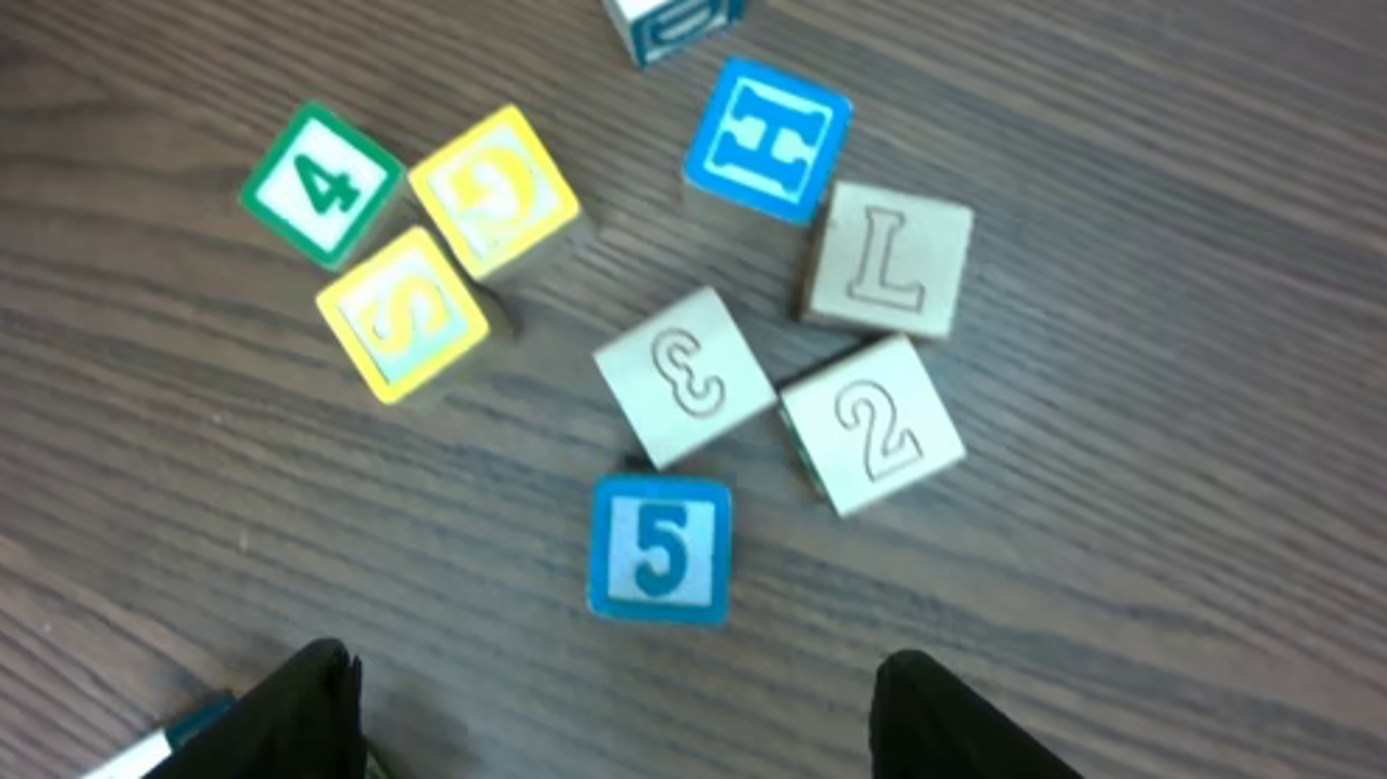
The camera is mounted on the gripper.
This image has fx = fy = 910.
Input: Would you mind estimating how wide the cyan cube at (x=769, y=141) is?
1) 0.7 in 2) 0.4 in 3) 1.2 in 4) 0.2 in
Output: 3
Input: Guess how far the cyan cube at (x=769, y=141) is from the lens.
1) 7.8 in 2) 11.0 in
Output: 1
